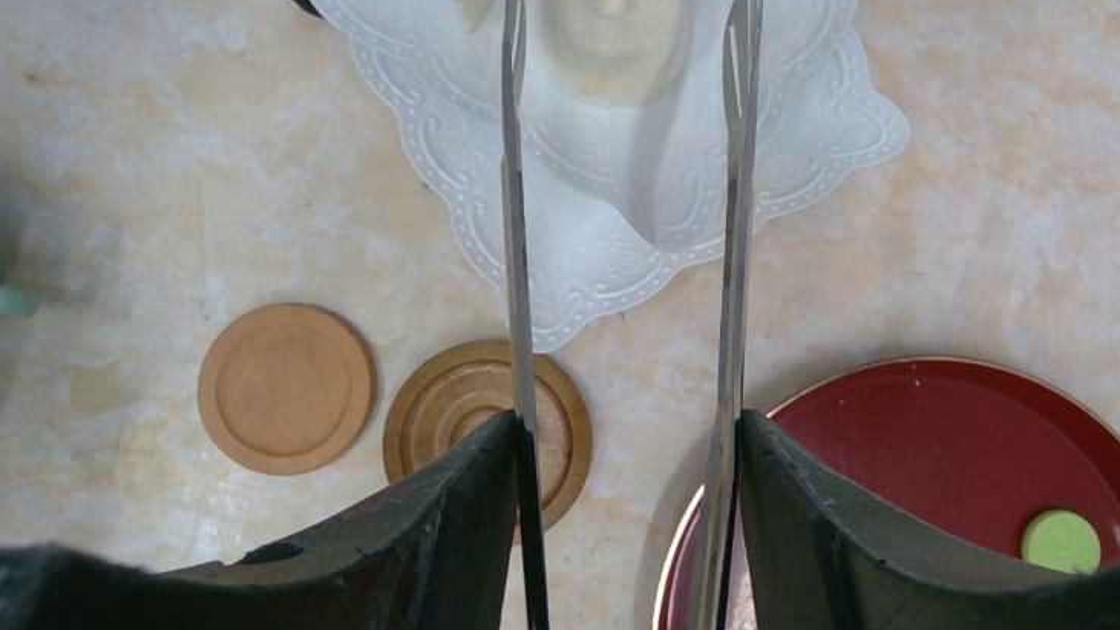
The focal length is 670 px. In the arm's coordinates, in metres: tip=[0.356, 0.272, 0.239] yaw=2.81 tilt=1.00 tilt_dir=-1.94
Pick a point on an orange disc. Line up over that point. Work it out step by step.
Orange disc: pixel (287, 371)
Going straight down, the gripper lands at: (609, 418)
Gap right in the image ~ -0.170 m
Gap up in the image ~ 0.024 m
Image right, in the arm's axes = (cos(yaw), sin(yaw)) = (cos(2.81), sin(2.81)) = (-0.946, 0.326)
Image up, in the arm's axes = (-sin(yaw), cos(yaw)) = (-0.326, -0.946)
Move = gap right * image right + gap up * image up = -0.170 * (-0.946, 0.326) + 0.024 * (-0.326, -0.946) = (0.153, -0.078) m
Goal = tip + move = (0.356, 0.272) + (0.153, -0.078) = (0.509, 0.194) m
Length of the move = sqrt(0.153**2 + (-0.078)**2) = 0.172 m
Already lined up (within 0.02 m)? 0.172 >= 0.02, so no
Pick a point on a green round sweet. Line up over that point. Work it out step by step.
Green round sweet: pixel (1059, 540)
Going straight down, the gripper lands at: (609, 418)
Gap right in the image ~ 0.255 m
Gap up in the image ~ -0.068 m
Image right, in the arm's axes = (cos(yaw), sin(yaw)) = (cos(2.81), sin(2.81)) = (-0.946, 0.326)
Image up, in the arm's axes = (-sin(yaw), cos(yaw)) = (-0.326, -0.946)
Move = gap right * image right + gap up * image up = 0.255 * (-0.946, 0.326) + (-0.068) * (-0.326, -0.946) = (-0.219, 0.147) m
Goal = tip + move = (0.356, 0.272) + (-0.219, 0.147) = (0.137, 0.419) m
Length of the move = sqrt((-0.219)**2 + 0.147**2) = 0.264 m
Already lined up (within 0.02 m)? 0.264 >= 0.02, so no
